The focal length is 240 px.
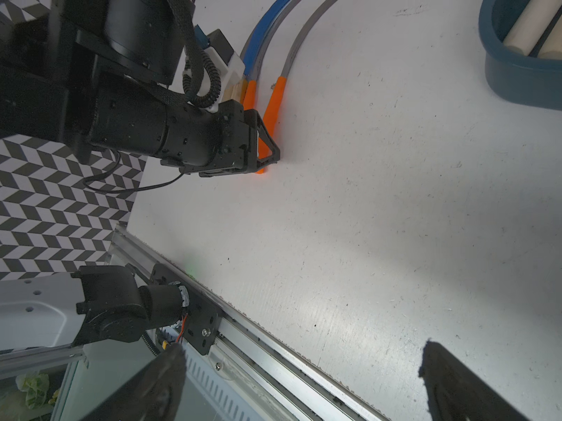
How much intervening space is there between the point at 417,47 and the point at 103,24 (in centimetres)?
30.3

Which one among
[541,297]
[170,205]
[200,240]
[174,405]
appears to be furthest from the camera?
[170,205]

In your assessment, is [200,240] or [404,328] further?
[200,240]

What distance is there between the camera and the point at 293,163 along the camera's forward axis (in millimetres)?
336

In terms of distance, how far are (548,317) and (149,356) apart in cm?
53.6

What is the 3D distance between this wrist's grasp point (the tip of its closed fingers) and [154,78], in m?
0.197

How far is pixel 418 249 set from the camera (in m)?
0.243

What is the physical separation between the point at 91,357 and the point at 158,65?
2.019ft

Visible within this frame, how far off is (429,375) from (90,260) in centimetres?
71.3

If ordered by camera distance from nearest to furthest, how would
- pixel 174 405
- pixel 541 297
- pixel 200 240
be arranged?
1. pixel 174 405
2. pixel 541 297
3. pixel 200 240

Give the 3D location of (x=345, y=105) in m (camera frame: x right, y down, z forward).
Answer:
(0.084, -0.127, 0.309)

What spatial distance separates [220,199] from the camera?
400 millimetres

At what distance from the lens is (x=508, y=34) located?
0.222 m

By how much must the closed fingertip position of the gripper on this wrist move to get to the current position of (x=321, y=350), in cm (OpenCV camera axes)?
(4.3, 10.2, 18.3)

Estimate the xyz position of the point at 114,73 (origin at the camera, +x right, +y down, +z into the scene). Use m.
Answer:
(-0.116, -0.089, 0.167)

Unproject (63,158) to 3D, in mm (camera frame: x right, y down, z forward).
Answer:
(-428, -94, 468)

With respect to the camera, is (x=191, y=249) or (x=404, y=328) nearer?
(x=404, y=328)

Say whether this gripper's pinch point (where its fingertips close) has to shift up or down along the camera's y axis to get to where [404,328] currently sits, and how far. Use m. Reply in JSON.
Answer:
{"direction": "down", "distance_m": 0.059}

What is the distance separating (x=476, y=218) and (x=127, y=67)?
1.031 ft

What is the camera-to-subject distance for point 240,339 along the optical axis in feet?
1.102

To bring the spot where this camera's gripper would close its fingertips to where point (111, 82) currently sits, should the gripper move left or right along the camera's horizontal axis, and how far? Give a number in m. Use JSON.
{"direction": "left", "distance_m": 0.124}

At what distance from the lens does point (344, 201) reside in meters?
0.290

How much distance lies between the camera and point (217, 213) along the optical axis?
399 millimetres

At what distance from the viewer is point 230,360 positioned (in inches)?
13.19

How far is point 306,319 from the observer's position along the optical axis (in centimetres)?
29.2

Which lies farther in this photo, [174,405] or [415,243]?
[415,243]

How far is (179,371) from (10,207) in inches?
22.85
